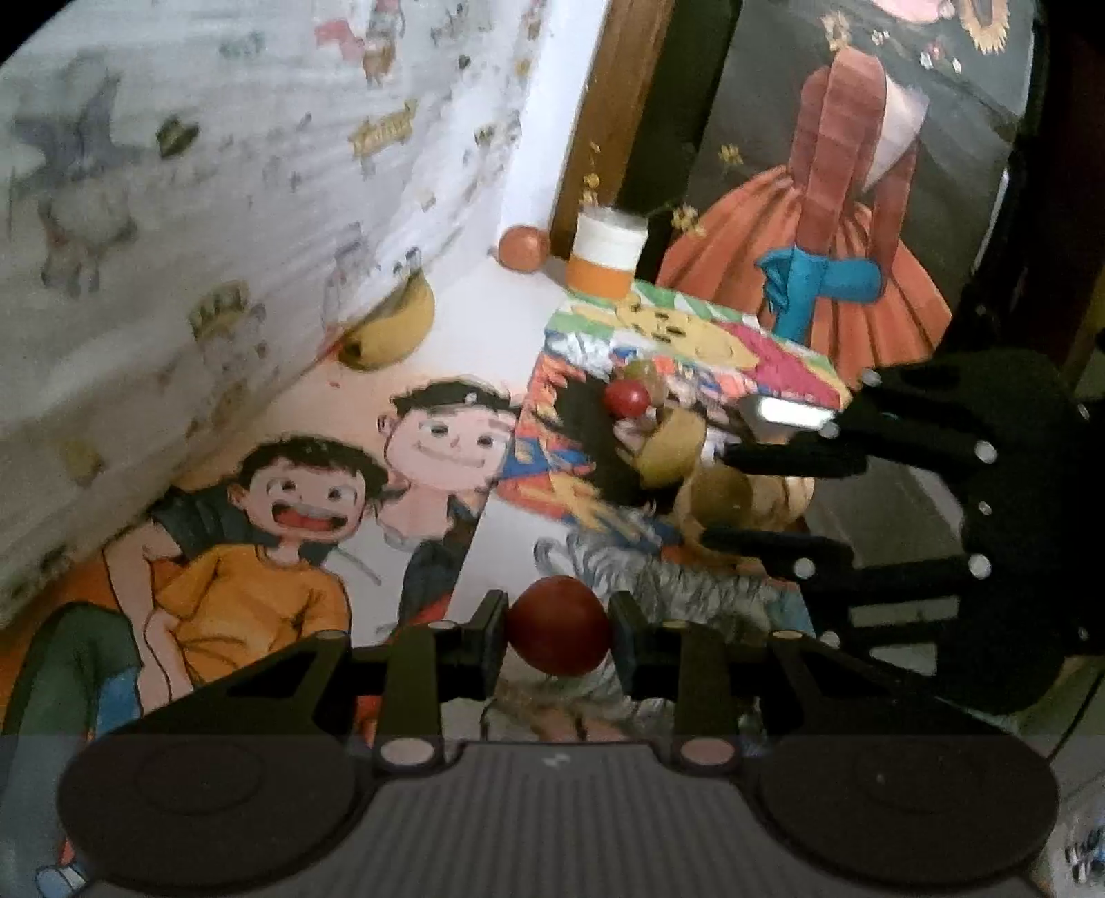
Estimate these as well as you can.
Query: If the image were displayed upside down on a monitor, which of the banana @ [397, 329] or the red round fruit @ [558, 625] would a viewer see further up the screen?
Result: the red round fruit
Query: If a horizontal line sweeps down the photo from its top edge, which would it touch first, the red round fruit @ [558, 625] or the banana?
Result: the banana
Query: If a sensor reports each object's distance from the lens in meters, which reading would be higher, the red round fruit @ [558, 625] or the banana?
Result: the banana
